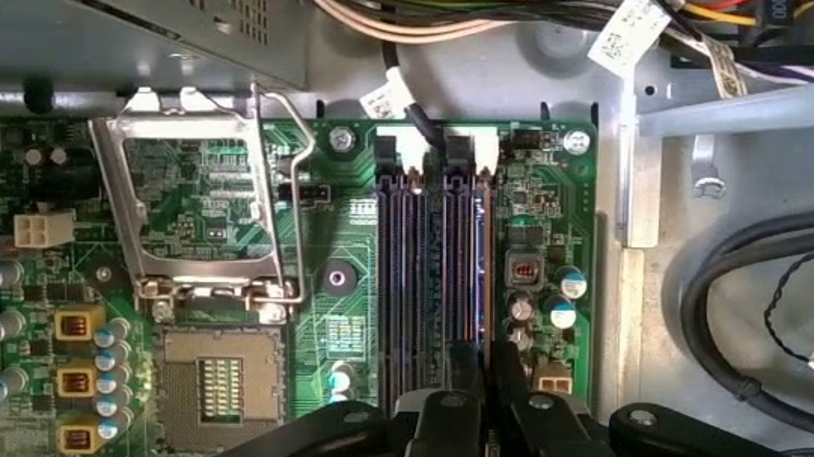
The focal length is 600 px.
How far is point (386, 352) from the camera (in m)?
0.185
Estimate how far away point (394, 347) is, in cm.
18.5
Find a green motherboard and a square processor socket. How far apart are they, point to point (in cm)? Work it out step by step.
Green motherboard: at (91, 392), depth ≈ 18.7 cm
Square processor socket: at (222, 377), depth ≈ 19.0 cm
Gap in the image plane ≈ 4.1 cm
Depth gap = 19.0 - 18.7 = 0.3 cm
Total distance = sqrt(gap in the image plane^2 + depth gap^2) = sqrt(4.1^2 + 0.3^2) = 4.1 cm
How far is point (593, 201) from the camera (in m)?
0.185
